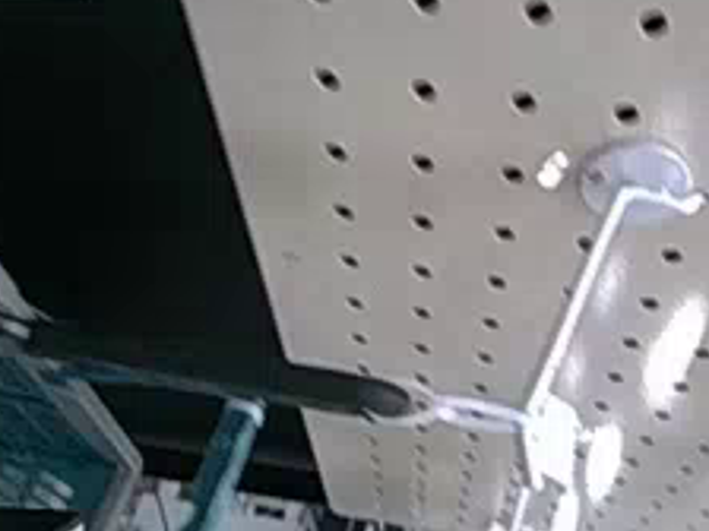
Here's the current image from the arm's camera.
Query: Is the white plastic hook seen at (x=637, y=175) in front of the black-handled wrench seen at (x=226, y=368), as seen from the camera?
Result: no
Query: need distance the black-handled wrench seen at (x=226, y=368) to the spot at pixel (x=688, y=323)
Use a full sentence.
Result: A straight line from the black-handled wrench seen at (x=226, y=368) to the spot at pixel (x=688, y=323) would be 18 centimeters long.
Query: Is the spot at pixel (x=419, y=143) less than 50 centimeters out from the lens?
Result: yes
Query: Guess how far the spot at pixel (x=359, y=504) is from the lens. Use a full sentence.
Result: Relative to the camera, the spot at pixel (x=359, y=504) sits at a depth of 50 centimeters.
Query: How far is the spot at pixel (x=292, y=105) from me, looking through this camera? Use a full sentence.
Result: From the viewpoint of this photo, the spot at pixel (x=292, y=105) is 21 centimeters away.
